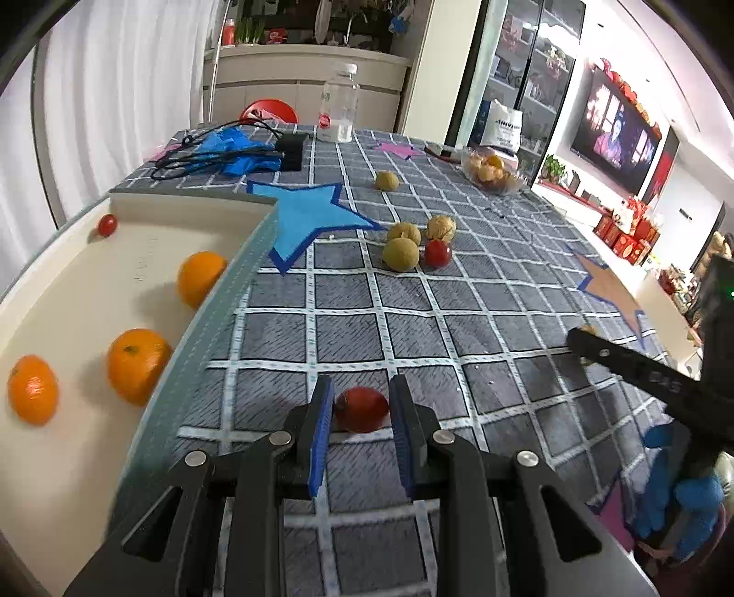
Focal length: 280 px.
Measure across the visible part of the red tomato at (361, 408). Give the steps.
Real size ~ 2.0 cm
Edges: (361, 386), (361, 433)
Size in pixels = 433 - 386 = 47 px
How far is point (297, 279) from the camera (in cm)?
18.8
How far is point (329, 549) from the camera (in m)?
0.085
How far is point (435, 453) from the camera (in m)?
0.071
